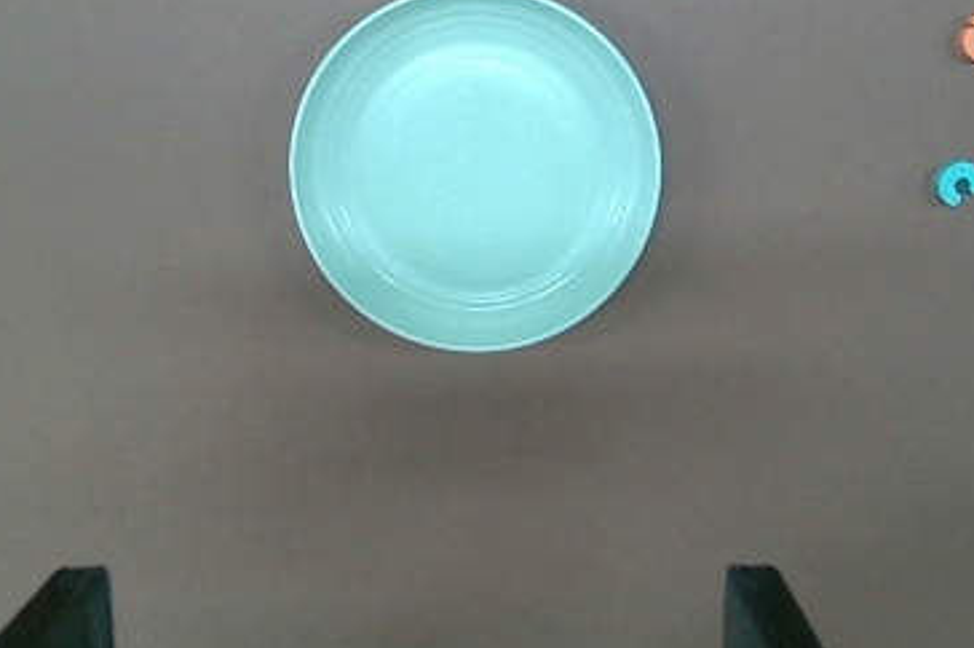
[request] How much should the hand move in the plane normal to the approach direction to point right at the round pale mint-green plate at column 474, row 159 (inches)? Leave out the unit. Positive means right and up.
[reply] [0.1, 1.8]
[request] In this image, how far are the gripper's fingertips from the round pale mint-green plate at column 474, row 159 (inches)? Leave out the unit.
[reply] 16.4
